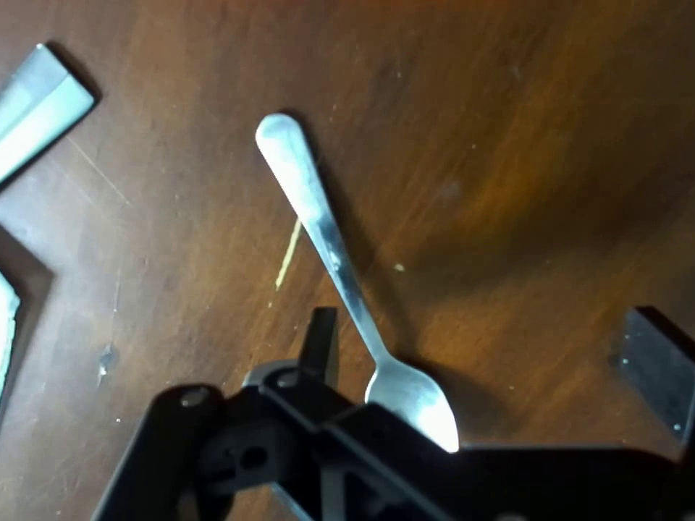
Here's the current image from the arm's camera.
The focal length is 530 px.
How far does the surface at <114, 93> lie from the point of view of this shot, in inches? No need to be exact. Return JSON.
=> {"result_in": 6}
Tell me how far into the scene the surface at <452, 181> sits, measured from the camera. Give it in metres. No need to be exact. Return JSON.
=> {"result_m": 0.15}
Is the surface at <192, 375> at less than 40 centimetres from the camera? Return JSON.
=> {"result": true}
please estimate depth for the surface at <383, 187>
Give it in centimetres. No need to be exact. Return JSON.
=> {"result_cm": 15}
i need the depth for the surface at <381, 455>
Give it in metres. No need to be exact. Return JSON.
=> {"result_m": 0.08}
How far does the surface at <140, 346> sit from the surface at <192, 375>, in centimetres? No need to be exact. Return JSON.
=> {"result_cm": 2}
